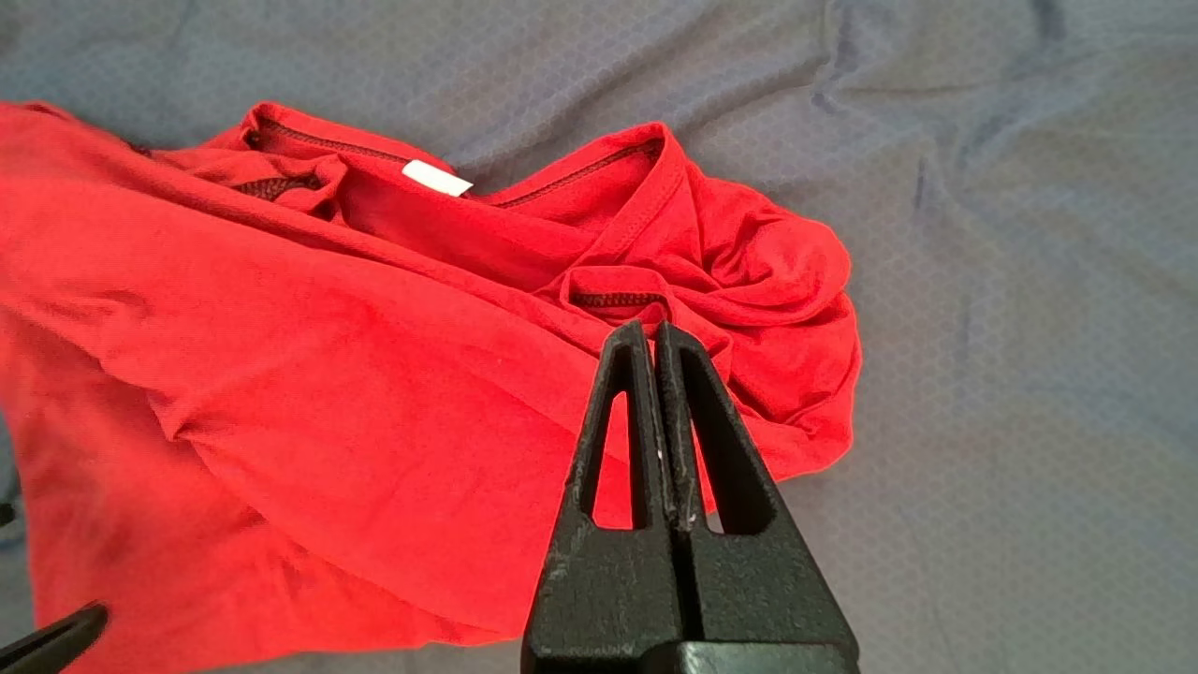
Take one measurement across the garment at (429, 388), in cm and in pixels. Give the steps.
Actual size ≈ 22.3 cm
Edge pixels: (429, 155), (431, 640)
Size in the image = √((431 - 429)² + (640 - 155)²) = 485 px
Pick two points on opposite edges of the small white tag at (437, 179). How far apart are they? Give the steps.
Actual size ≈ 3.0 cm
Edge pixels: (405, 165), (464, 191)
Size in the image = √((464 - 405)² + (191 - 165)²) = 64 px
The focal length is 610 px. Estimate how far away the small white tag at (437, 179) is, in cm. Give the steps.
Distance from the camera = focal length × actual size / size in the image = 610 × 3.0 / 64 = 28.6 cm
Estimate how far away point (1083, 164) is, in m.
0.305
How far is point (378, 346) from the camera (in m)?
0.246
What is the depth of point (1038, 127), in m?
0.307
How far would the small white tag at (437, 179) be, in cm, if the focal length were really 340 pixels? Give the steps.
Distance from the camera = focal length × actual size / size in the image = 340 × 3.0 / 64 = 15.9 cm
